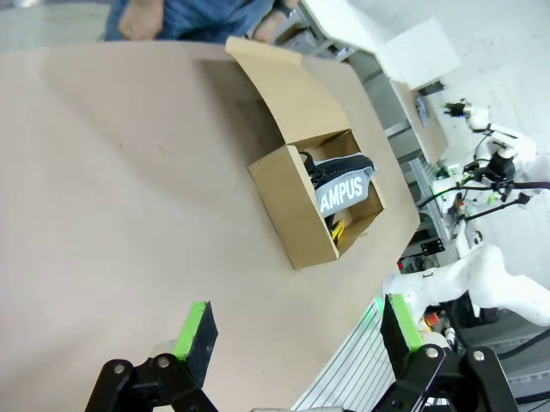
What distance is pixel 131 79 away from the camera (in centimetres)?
37.3

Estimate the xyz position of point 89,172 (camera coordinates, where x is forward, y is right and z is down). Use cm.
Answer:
(30.5, -20.7, -4.2)

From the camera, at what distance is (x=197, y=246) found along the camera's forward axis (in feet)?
1.254

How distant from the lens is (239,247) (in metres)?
0.429

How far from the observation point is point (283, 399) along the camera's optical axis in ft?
1.306

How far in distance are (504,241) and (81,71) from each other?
382.7cm

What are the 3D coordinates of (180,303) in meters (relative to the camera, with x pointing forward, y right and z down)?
(0.342, -0.111, 0.108)

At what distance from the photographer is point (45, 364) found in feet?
0.703

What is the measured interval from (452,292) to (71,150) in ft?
3.137

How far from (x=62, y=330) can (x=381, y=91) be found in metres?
3.328

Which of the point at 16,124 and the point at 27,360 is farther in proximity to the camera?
the point at 16,124

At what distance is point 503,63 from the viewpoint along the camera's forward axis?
2286 millimetres

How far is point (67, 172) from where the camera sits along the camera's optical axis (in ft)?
0.939

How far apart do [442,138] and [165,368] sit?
9.276ft

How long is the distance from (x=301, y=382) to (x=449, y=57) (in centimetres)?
219.5

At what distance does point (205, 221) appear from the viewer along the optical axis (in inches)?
15.84

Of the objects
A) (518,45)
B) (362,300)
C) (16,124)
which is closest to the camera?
(16,124)

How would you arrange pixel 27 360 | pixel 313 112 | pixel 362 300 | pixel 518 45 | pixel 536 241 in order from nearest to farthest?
1. pixel 27 360
2. pixel 313 112
3. pixel 362 300
4. pixel 518 45
5. pixel 536 241

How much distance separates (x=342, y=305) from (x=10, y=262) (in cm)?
52.5

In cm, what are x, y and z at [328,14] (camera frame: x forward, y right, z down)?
(105.4, 21.2, -77.9)

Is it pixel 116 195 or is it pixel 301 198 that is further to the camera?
pixel 301 198

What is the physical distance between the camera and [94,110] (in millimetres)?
326

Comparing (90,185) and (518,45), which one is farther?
(518,45)
